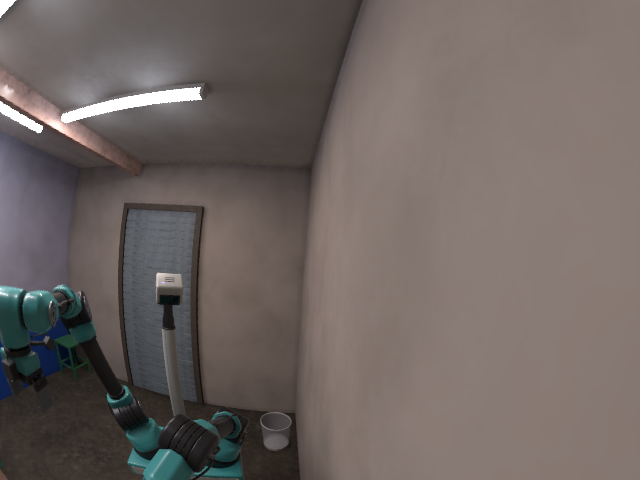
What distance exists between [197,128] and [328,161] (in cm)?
105.5

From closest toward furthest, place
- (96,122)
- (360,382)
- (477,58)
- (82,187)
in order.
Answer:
(477,58), (360,382), (96,122), (82,187)

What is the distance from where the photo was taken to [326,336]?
0.75 m

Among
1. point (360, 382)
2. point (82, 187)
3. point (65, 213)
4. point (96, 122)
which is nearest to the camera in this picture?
point (360, 382)

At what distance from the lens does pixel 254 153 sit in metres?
1.91

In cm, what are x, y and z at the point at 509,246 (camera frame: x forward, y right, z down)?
(12.1, 11.9, 0.4)

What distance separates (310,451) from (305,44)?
69.51 inches

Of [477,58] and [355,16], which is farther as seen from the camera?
[355,16]

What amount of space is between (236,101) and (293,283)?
5.143ft

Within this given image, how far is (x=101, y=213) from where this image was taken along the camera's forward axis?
193.9cm

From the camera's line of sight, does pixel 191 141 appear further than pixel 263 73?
Yes

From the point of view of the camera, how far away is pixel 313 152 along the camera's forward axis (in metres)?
1.84

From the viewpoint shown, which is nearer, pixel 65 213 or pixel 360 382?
pixel 360 382

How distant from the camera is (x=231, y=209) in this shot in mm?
2136

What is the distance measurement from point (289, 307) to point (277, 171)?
1.27 m

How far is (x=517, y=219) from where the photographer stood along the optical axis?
0.11m

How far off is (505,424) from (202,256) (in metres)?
2.33

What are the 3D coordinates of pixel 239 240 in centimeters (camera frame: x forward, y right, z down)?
(213.2, -73.2, 0.5)

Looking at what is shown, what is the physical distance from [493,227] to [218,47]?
1.10 m

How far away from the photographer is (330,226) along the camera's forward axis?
85.5cm

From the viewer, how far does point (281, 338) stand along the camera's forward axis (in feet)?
6.99

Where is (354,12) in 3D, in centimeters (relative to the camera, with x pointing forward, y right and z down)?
(55.3, 11.5, -75.7)

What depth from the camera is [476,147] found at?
5.99 inches
